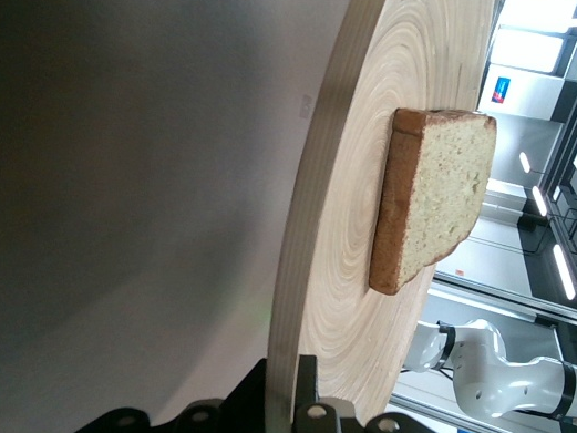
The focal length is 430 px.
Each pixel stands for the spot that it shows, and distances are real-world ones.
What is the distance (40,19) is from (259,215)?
0.845 feet

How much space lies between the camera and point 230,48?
274mm

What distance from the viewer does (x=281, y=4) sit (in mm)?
326

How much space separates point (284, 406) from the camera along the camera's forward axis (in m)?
0.13

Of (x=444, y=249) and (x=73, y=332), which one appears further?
(x=444, y=249)

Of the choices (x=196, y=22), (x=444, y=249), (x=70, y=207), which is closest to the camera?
(x=70, y=207)

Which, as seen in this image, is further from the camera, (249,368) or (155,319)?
(249,368)

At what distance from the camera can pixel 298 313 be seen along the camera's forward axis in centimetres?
12.2

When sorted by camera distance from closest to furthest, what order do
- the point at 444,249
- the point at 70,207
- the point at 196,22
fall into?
the point at 70,207
the point at 196,22
the point at 444,249

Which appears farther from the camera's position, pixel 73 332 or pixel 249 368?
pixel 249 368

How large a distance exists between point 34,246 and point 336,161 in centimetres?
12.8

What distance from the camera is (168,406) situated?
320mm

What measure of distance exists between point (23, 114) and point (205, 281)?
0.629 ft

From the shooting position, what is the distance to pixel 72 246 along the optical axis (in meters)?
0.19

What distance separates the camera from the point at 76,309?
0.20m

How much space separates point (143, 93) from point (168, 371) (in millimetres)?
194

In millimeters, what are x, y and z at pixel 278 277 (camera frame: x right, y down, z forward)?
(-3, 18, 124)

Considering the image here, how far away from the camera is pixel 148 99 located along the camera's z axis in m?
0.21

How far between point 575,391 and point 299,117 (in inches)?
31.33

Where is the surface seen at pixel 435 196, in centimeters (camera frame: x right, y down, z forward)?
(8.0, -1.1, 22.9)

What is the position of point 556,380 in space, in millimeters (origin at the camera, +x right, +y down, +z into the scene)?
(531, 325, 815)

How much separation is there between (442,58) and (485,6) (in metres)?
0.05

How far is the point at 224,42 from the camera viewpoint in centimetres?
26.4
